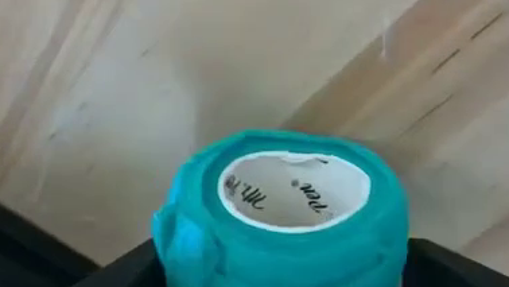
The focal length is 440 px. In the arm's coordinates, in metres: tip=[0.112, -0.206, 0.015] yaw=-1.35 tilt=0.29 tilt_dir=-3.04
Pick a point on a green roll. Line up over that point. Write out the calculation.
Green roll: at (278, 266)
Spot straight below the gripper: (289, 254)
Error right in the image ≈ -0.004 m
Error up in the image ≈ 0.025 m, ignoring height (the point only appears below the landing spot because of the viewpoint)
Image right, in the arm's axes = (cos(yaw), sin(yaw)) = (cos(-1.35), sin(-1.35)) = (0.219, -0.976)
Image up, in the arm's axes = (-sin(yaw), cos(yaw)) = (0.976, 0.219)
Move = error right · image right + error up · image up = -0.004 · (0.219, -0.976) + 0.025 · (0.976, 0.219) = (0.024, 0.009) m
Target = tip + move = (0.112, -0.206) + (0.024, 0.009) = (0.136, -0.197) m
Length of the move = √(0.024² + 0.009²) = 0.026 m
Lined up to begin with (within 0.02 m)? 0.026 ≥ 0.02, so no
